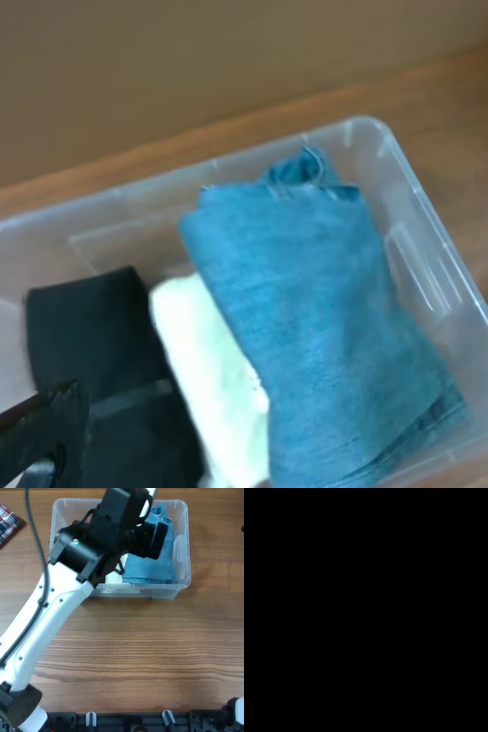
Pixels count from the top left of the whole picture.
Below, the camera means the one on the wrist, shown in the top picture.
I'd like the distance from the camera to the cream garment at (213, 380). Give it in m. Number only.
0.355

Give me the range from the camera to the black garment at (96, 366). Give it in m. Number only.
0.358

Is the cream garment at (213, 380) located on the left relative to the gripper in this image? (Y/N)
Y

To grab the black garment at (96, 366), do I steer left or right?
left

